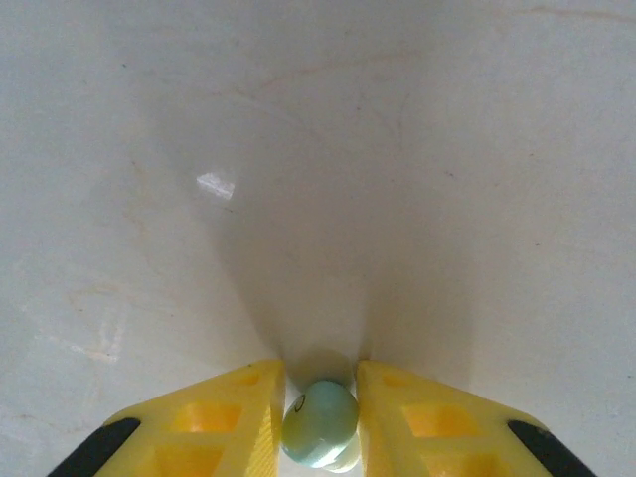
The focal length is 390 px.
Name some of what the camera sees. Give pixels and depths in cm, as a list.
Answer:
- pale blue earbud (320, 422): 8.4 cm

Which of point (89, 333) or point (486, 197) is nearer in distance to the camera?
point (486, 197)

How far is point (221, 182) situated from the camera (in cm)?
6.8

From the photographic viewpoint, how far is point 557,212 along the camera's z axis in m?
0.065

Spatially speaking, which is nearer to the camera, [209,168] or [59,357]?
[209,168]

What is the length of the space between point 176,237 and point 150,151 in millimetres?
17

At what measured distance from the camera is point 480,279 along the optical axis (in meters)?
0.073

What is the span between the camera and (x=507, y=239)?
6.8 centimetres

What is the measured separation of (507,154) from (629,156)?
0.059 ft

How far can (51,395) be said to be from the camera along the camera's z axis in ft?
0.353

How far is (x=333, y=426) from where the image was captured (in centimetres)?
8.4

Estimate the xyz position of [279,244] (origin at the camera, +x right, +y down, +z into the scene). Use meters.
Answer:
(-0.007, 0.002, 0.074)

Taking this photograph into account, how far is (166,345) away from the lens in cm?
9.2

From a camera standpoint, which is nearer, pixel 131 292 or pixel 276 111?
pixel 276 111

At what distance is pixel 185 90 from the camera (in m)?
0.061

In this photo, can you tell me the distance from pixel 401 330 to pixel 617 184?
0.046 m

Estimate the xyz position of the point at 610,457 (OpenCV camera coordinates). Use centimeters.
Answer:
(7.4, 5.5, 9.6)

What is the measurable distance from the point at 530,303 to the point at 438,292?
0.018 meters
